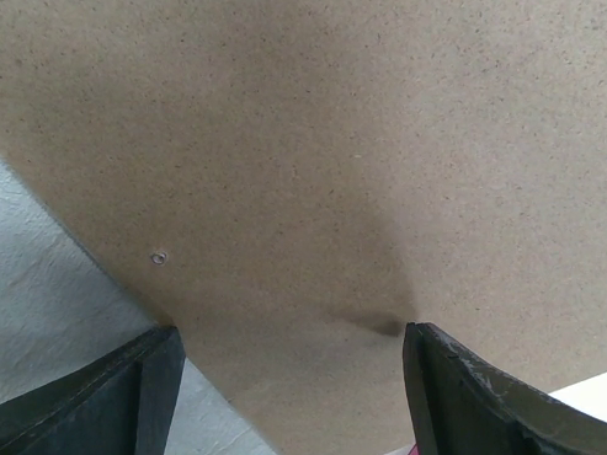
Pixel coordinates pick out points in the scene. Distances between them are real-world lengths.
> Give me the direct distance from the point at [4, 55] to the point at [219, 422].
118 mm
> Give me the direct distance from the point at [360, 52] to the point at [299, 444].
131 mm
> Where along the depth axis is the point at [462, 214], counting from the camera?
151 mm
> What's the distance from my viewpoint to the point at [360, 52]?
122 mm
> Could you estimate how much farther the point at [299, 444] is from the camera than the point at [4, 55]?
74 mm
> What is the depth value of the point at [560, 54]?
135 mm
